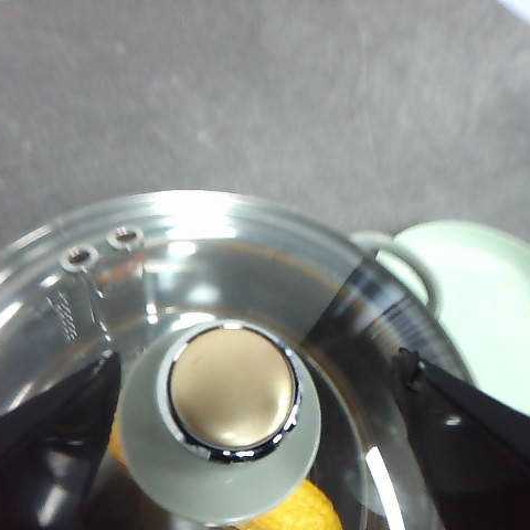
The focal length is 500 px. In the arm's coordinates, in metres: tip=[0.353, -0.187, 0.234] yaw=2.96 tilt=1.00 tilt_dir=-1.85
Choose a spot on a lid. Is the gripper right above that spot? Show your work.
Lid: pixel (135, 276)
Where the gripper would land: (244, 406)
Error right in the image ≈ -0.050 m
Error up in the image ≈ 0.097 m
Image right, in the arm's axes = (cos(yaw), sin(yaw)) = (cos(2.96), sin(2.96)) = (-0.984, 0.181)
Image up, in the arm's axes = (-sin(yaw), cos(yaw)) = (-0.181, -0.984)
Move = error right · image right + error up · image up = -0.050 · (-0.984, 0.181) + 0.097 · (-0.181, -0.984) = (0.032, -0.104) m
New position = tip + move = (0.353, -0.187) + (0.032, -0.104) = (0.385, -0.291) m
Distance to move = √(0.032² + (-0.104)²) = 0.109 m
Lined up (within 0.02 m)? 0.109 ≥ 0.02, so no
